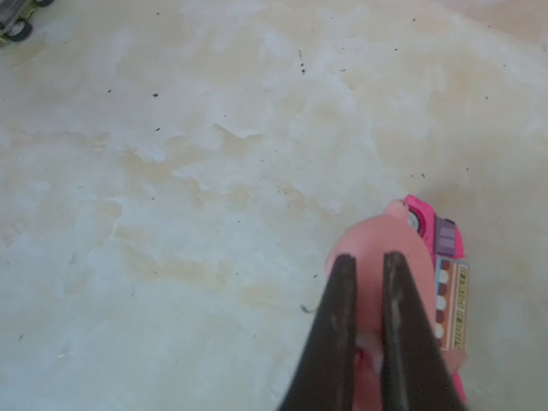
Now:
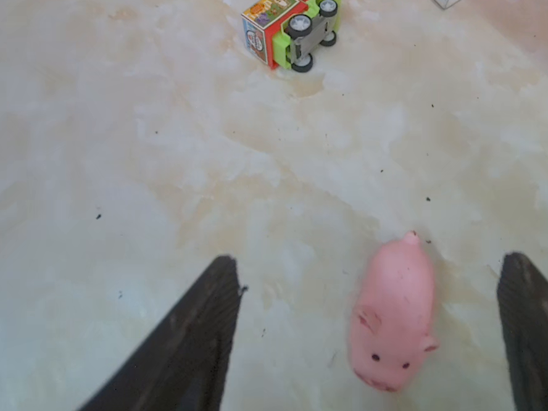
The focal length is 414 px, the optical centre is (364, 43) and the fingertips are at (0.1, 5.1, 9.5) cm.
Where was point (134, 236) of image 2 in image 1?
out of view
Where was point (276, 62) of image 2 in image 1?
out of view
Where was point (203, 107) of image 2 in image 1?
out of view
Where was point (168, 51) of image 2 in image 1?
out of view
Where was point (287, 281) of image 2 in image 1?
[26, 217]
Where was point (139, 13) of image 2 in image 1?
out of view
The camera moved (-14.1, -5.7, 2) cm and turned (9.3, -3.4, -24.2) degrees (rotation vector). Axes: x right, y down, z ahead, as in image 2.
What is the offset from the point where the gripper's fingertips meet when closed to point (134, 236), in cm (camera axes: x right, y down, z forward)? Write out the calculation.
In image 1: out of view, so can't triangulate
Estimated depth ≈ 17.7 cm
Right of the camera ≈ -9.9 cm
Down from the camera ≈ 7.7 cm
Offset = (right, down, depth) − fingertips = (-9.9, 7.7, 17.7) − (0.1, 5.1, 9.5) = (-10.0, 2.6, 8.2) cm
Between the fingers? no
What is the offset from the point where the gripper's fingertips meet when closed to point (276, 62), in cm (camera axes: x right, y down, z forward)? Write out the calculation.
In image 1: out of view, so can't triangulate
Estimated depth ≈ 23.0 cm
Right of the camera = (x − centre x) × depth ÷ focal length = (276 − 364) × 23.0 ÷ 414 = -4.9 cm
Down from the camera = (y − centre y) × depth ÷ focal length = (62 − 43) × 23.0 ÷ 414 = 1.1 cm
Offset = (right, down, depth) − fingertips = (-4.9, 1.1, 23.0) − (0.1, 5.1, 9.5) = (-5.0, -4.0, 13.5) cm
Between the fingers? no
